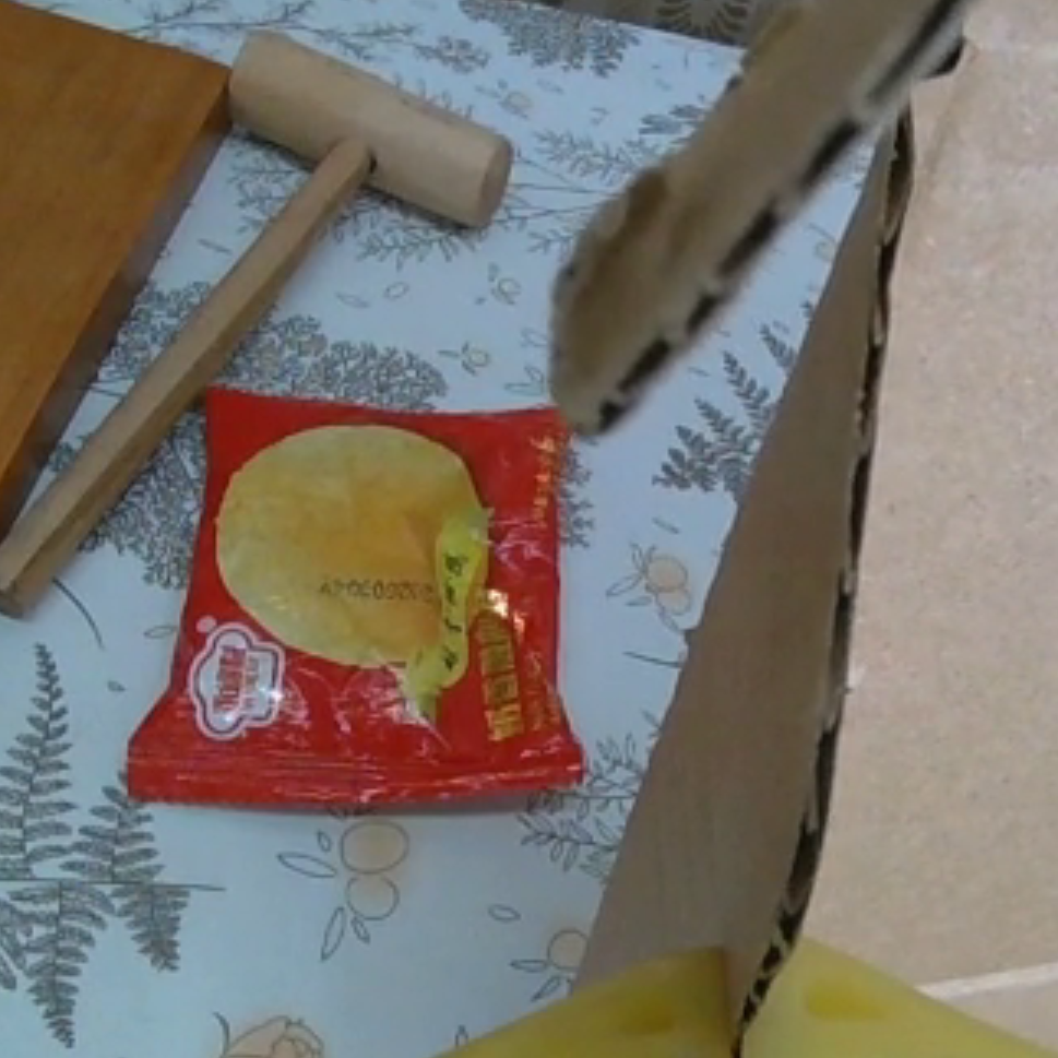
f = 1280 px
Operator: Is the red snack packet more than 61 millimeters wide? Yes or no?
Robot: Yes.
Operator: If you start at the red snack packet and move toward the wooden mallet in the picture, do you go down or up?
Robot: Up.
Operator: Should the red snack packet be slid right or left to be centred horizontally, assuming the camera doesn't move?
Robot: Right.
